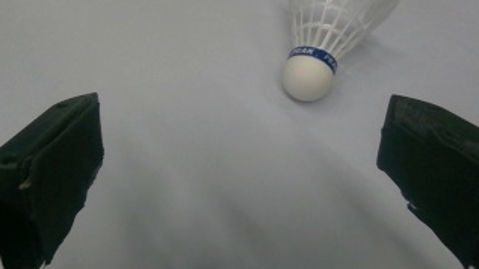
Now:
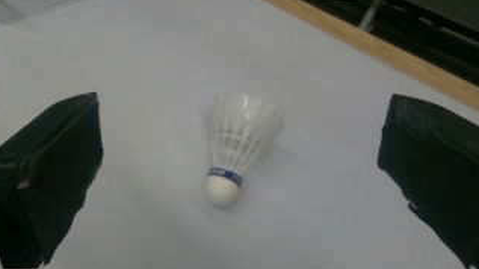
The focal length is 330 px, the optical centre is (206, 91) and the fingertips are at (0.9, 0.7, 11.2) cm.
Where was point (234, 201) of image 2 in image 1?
[326, 93]
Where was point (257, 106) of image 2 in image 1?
out of view
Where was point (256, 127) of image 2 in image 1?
out of view
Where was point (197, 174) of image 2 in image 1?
[270, 67]
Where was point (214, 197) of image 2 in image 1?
[296, 87]
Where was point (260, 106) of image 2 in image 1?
out of view
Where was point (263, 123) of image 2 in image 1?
out of view
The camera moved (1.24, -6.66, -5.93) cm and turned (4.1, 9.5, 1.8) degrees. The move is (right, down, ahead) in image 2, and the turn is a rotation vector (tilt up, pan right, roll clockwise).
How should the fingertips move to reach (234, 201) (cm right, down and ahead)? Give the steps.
Same point in image 1: (326, 93)
Lens distortion: small
Corrected for the turn = (326, 93) rotated by (-4.1, -9.5, -1.8) degrees = (268, 113)
Parallax in y = 113 - 201 = -88 px
Pixels from centre = 113 - 91 = 22 px
Depth = (focal length × move down - pixels from centre × move ahead) / parallax = (330 × (-6.66) - 22 × (-5.93)) / (-88) = (-2197.8 - (-130.46)) / (-88) = -2067.34 / (-88) = 23.5 cm
Right of the camera = (x - centre x) × depth / focal length = (234 - 206) × 23.5 / 330 = 2.0 cm
Down from the camera = (y - centre y) × depth / focal length = (201 - 91) × 23.5 / 330 = 7.8 cm
From the fingertips = (right, down, depth) - fingertips = (2.0, 7.8, 23.5) - (0.9, 0.7, 11.2) = (1.1, 7.1, 12.3) cm
Between the fingers? no
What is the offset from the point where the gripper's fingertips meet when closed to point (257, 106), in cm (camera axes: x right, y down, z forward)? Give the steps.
Same point in image 1: out of view, so can't triangulate
Depth by eye ≈ 24.5 cm
Right of the camera = (x - centre x) × depth / focal length = (257 - 206) × 24.5 / 330 = 3.8 cm
Down from the camera = (y - centre y) × depth / focal length = (106 - 91) × 24.5 / 330 = 1.1 cm
From the fingertips = (right, down, depth) - fingertips = (3.8, 1.1, 24.5) - (0.9, 0.7, 11.2) = (2.9, 0.4, 13.3) cm
Between the fingers? no
